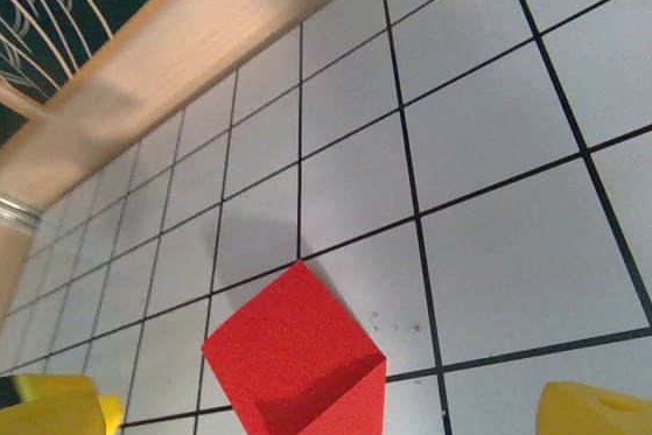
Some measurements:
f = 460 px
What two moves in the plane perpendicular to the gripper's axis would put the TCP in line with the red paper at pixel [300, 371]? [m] left: 0.007 meters; down: 0.140 meters
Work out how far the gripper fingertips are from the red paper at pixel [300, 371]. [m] 0.217 meters
